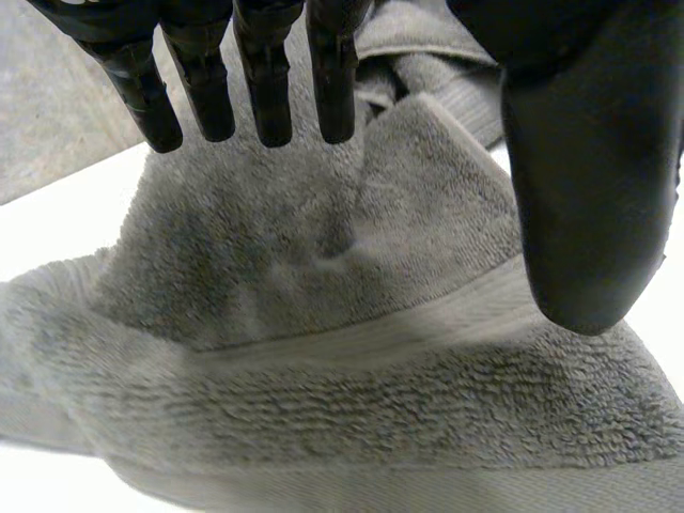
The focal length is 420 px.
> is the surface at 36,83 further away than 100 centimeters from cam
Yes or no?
no
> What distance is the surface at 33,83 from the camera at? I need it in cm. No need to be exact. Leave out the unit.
56
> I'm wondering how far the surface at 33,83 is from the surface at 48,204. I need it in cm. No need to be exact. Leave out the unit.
17
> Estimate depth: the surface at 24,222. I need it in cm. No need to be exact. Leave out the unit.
52
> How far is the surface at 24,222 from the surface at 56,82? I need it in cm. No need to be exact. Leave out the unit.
21
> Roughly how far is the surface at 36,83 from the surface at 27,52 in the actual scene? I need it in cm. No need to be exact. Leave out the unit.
4
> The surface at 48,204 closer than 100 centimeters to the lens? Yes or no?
yes
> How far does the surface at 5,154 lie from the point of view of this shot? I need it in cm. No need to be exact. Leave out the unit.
57
